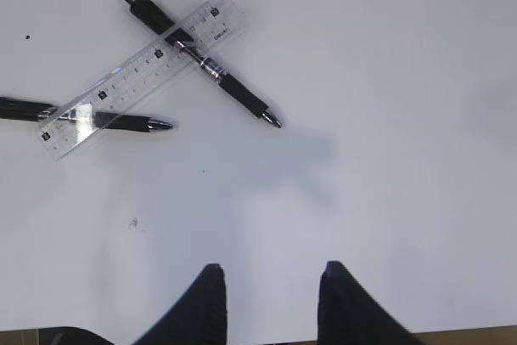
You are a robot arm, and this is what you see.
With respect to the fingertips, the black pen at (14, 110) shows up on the left side of the frame.
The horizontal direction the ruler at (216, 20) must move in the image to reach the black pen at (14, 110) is left.
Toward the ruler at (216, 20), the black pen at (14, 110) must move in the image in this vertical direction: up.
